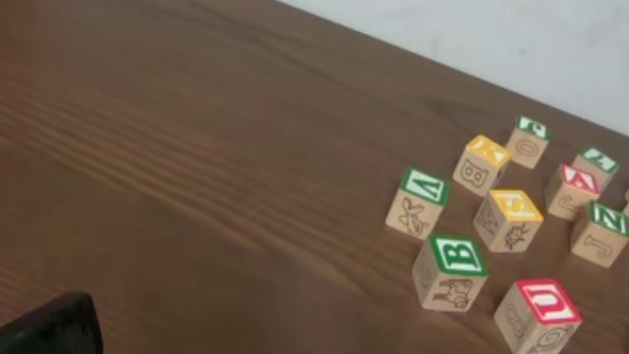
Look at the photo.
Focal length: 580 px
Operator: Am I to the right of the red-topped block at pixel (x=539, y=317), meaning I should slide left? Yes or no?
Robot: no
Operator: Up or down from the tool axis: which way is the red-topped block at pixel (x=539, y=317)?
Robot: down
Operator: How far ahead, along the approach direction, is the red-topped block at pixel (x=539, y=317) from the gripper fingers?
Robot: 15.7 centimeters
